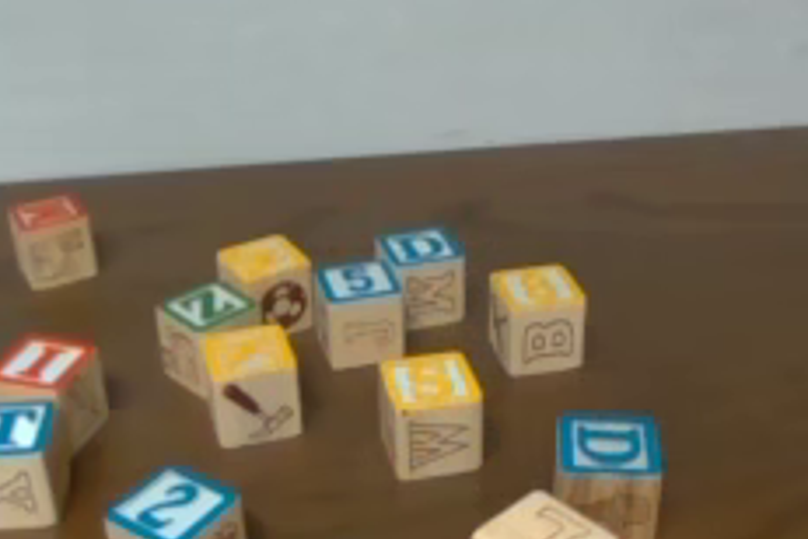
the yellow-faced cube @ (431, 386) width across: 1.3 inches
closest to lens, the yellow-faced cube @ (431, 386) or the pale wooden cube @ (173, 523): The pale wooden cube
